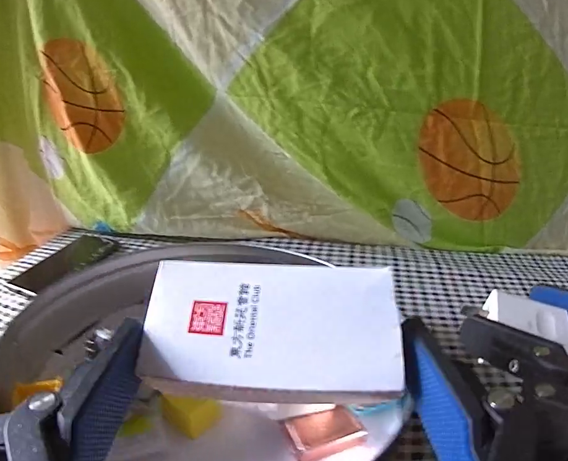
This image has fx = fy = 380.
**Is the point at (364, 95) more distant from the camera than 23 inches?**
no

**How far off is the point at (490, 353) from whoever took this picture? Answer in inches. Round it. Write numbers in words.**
five inches

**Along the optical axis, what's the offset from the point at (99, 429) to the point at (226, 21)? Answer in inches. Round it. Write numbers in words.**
twelve inches

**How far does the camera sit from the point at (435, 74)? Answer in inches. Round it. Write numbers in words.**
fifteen inches

